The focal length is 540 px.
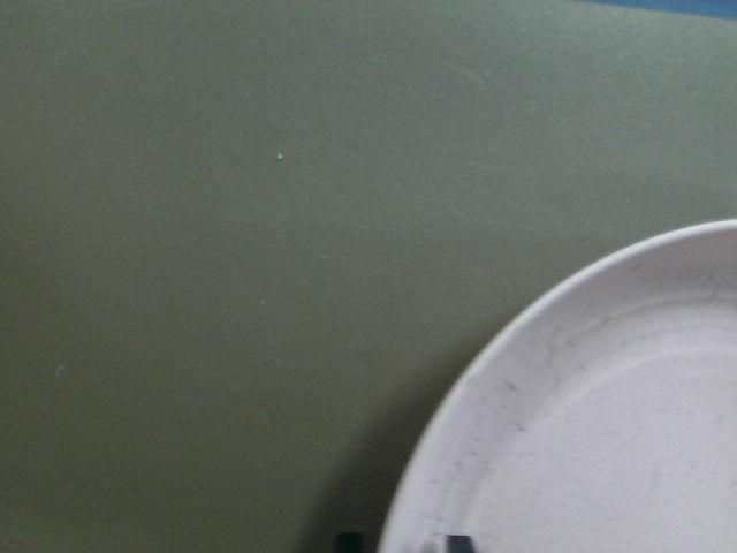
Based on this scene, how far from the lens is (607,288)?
0.16 metres

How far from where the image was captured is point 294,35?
160 mm

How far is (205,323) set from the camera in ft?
0.51

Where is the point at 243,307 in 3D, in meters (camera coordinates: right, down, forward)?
(-0.037, 0.008, 0.157)

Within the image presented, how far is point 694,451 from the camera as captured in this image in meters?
0.17

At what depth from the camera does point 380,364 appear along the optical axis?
0.16 metres

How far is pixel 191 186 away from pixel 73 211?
0.03 metres

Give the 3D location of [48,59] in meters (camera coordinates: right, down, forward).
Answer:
(-0.091, -0.063, 0.151)

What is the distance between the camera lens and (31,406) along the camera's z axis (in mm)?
150

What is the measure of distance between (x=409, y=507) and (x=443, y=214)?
0.280 ft

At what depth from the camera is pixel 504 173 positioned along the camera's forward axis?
6.57 inches

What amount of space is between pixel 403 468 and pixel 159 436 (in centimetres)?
7.2

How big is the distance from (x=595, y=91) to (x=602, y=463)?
0.12 meters

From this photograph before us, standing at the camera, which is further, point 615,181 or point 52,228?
point 615,181

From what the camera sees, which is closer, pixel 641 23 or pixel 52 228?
pixel 52 228

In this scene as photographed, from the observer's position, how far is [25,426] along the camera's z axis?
0.15m

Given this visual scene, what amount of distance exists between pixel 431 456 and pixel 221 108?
117 millimetres

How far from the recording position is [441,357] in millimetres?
164

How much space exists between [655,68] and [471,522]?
0.15 meters

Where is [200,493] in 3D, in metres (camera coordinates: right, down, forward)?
(-0.049, 0.062, 0.155)
